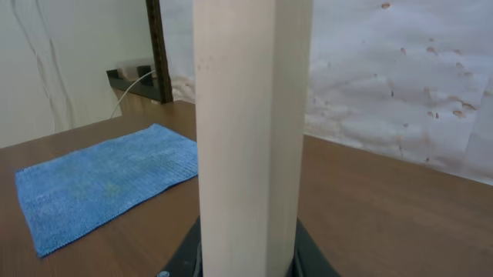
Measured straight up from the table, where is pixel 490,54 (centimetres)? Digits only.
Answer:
17.6
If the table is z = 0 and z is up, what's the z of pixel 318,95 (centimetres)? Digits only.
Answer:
9.0
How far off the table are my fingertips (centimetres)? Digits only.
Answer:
16.5
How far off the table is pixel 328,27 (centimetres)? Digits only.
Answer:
21.7
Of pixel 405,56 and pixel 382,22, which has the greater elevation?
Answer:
pixel 382,22
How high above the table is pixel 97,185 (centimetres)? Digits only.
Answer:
0.0
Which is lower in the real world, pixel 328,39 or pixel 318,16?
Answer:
pixel 328,39
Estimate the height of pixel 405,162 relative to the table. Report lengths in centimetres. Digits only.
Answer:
0.0
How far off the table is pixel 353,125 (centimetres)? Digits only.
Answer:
4.2
